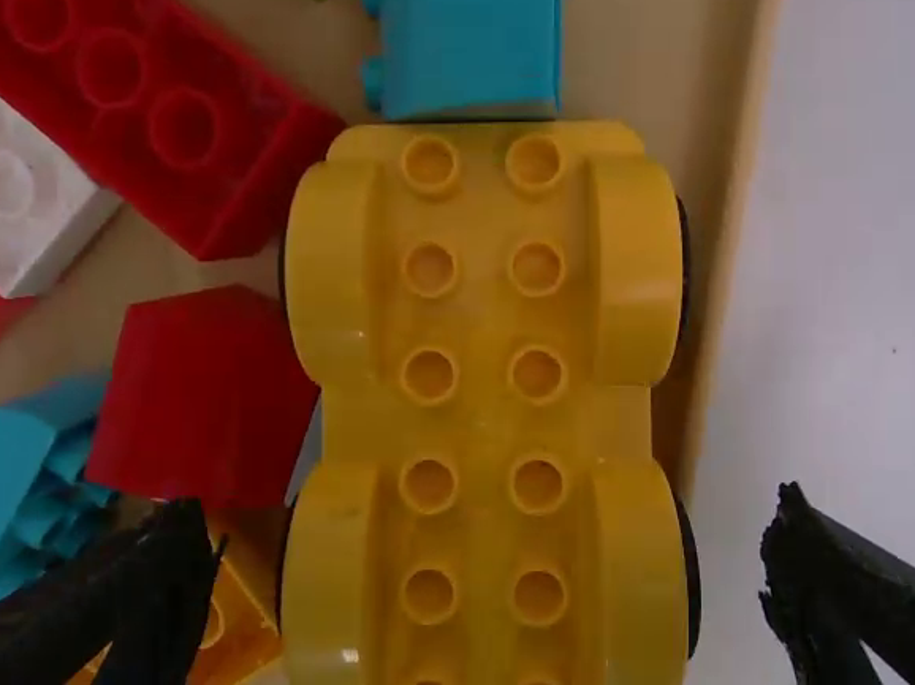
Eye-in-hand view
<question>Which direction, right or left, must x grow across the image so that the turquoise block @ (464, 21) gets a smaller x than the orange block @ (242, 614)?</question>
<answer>Left.</answer>
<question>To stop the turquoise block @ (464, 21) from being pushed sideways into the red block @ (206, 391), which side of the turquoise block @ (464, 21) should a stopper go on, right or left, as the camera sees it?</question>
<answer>Left.</answer>
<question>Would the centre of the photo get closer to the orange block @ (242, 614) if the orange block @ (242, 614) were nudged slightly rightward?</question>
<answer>Yes.</answer>
